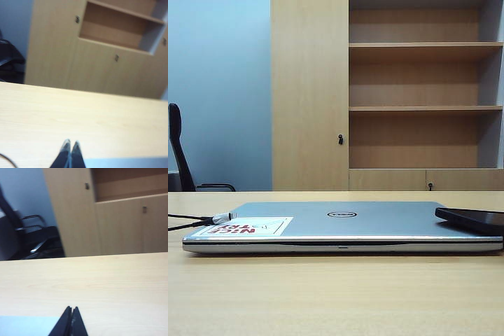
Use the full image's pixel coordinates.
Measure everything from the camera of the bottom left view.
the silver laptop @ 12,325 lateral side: Left.
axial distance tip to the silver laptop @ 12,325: 0.20 metres.
